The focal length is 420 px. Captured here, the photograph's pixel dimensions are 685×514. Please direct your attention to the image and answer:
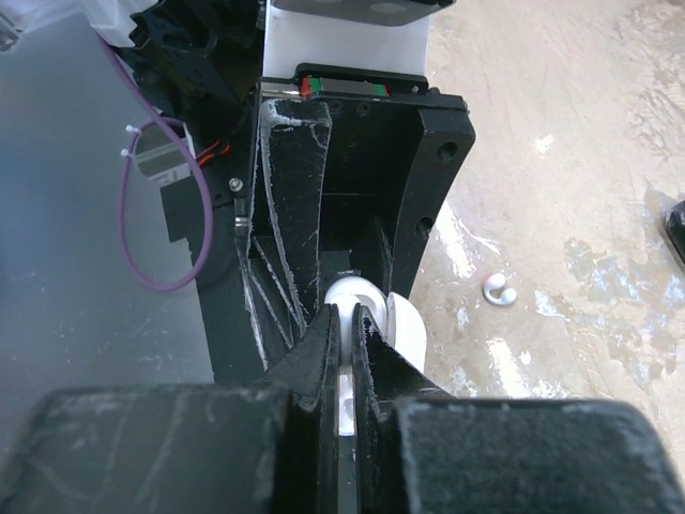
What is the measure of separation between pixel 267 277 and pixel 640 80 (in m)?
0.414

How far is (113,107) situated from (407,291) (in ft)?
1.560

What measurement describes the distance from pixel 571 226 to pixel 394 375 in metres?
0.340

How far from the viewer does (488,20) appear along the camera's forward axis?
0.444 m

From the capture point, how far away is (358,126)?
149 mm

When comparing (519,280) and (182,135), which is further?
(182,135)

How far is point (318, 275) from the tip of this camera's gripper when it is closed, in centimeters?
2.0

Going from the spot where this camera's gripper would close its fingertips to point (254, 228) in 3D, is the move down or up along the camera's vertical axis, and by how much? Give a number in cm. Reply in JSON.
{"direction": "up", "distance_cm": 3.3}

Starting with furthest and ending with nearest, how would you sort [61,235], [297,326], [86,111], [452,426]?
[86,111], [61,235], [297,326], [452,426]

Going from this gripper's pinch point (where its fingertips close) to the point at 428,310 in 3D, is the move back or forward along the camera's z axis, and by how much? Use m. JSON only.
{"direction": "forward", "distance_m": 0.214}

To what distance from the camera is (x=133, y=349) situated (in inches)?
15.44

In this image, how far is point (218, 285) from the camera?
397mm

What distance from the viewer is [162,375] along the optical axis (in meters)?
0.380

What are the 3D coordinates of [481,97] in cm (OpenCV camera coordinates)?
(13.0, -16.5, 41.7)

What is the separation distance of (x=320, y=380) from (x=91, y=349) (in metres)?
0.405

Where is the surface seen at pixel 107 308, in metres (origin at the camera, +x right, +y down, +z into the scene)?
(-0.239, 0.044, 0.409)

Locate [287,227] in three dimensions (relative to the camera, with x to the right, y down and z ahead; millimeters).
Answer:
(-23, -13, 149)

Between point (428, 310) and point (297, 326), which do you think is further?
point (428, 310)

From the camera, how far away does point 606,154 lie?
14.92 inches

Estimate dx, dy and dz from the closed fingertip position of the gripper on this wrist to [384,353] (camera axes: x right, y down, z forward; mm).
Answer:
(9, 3, -53)

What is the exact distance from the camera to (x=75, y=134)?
1.593 feet

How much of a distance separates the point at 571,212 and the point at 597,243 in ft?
0.114

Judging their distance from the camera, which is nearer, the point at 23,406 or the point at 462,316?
the point at 462,316

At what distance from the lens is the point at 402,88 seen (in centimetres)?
15.2

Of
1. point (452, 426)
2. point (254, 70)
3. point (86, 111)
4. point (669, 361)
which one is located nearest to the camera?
point (452, 426)

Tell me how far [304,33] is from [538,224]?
0.300 meters

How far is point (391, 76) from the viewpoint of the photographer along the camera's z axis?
0.486 ft
